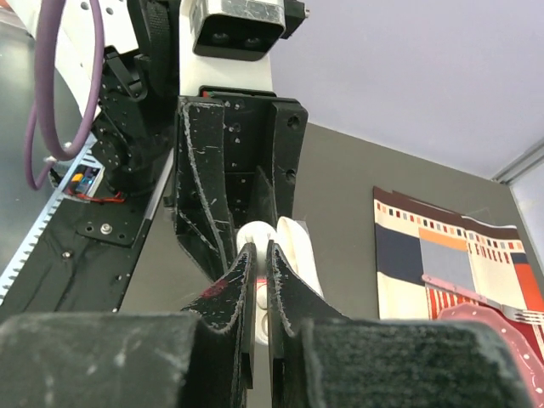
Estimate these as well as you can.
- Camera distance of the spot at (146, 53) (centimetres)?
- In camera coordinates, the spot at (146, 53) has a depth of 25.8 centimetres.
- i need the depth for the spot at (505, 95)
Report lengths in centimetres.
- From the lens, the spot at (505, 95) is about 63.1 centimetres away.
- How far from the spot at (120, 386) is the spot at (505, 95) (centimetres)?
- The distance of the spot at (505, 95) from the spot at (120, 386) is about 79.2 centimetres.
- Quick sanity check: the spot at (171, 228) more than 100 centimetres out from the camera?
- no
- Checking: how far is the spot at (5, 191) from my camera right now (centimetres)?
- The camera is separated from the spot at (5, 191) by 41.6 centimetres.
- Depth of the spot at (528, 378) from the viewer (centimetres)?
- Seen from the camera, the spot at (528, 378) lies at a depth of 47.4 centimetres.
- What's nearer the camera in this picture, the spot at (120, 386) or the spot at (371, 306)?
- Of the spot at (120, 386) and the spot at (371, 306), the shallower in depth is the spot at (120, 386).
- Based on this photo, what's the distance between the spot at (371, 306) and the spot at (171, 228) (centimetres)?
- The Euclidean distance from the spot at (371, 306) to the spot at (171, 228) measures 30.6 centimetres.
